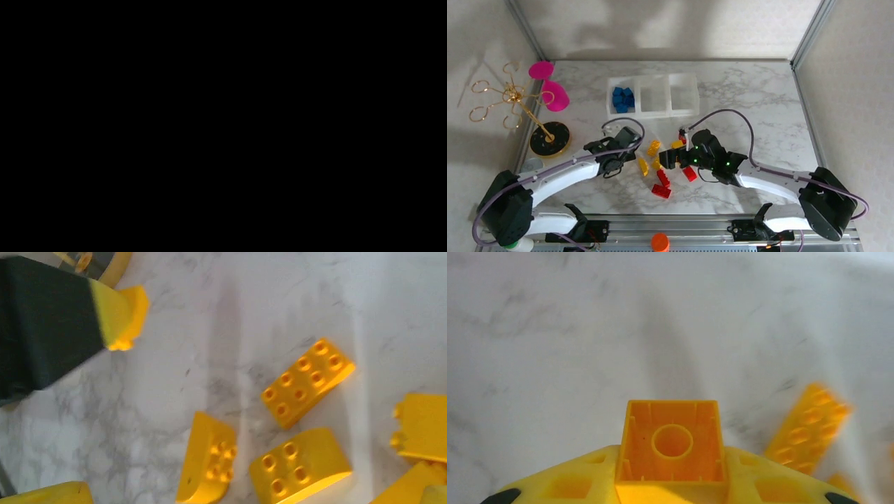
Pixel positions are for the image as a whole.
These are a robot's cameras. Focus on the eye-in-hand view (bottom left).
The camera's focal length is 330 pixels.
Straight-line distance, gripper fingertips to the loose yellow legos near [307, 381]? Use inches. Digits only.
5.5

